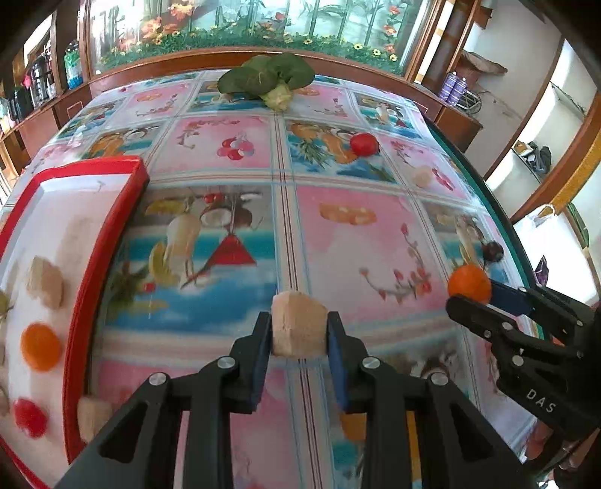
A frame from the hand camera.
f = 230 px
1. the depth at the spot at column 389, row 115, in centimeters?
About 35.6 centimeters.
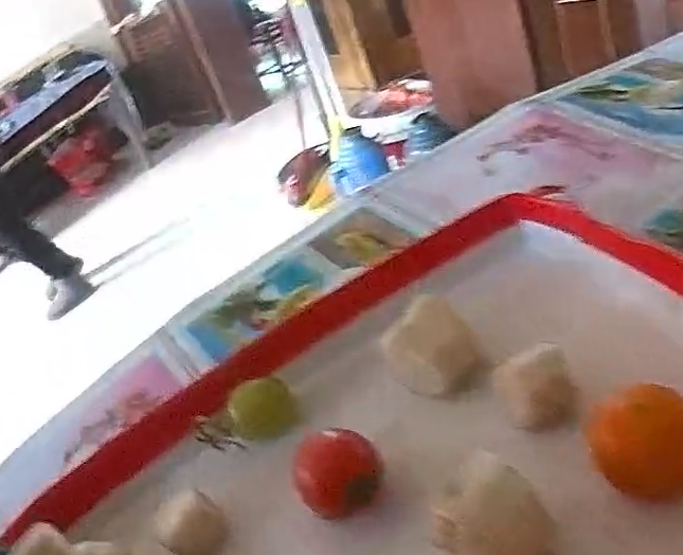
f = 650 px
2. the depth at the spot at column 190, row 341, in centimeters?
About 34.1 centimeters.
